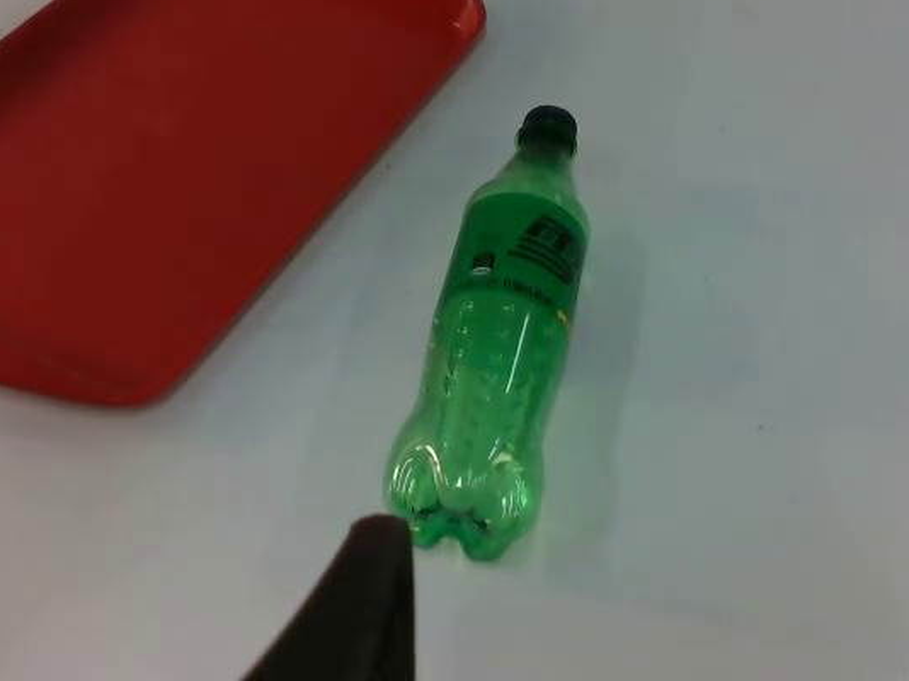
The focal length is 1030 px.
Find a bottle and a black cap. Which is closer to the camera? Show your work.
Bottle: pixel (465, 463), depth ~ 40.0 cm
Black cap: pixel (548, 123), depth ~ 53.0 cm
Depths: 40.0 < 53.0
Answer: bottle
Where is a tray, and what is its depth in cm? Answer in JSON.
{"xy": [140, 154], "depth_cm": 58.6}
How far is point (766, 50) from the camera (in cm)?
62.6
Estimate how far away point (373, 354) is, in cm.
49.2
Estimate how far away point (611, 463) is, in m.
0.45
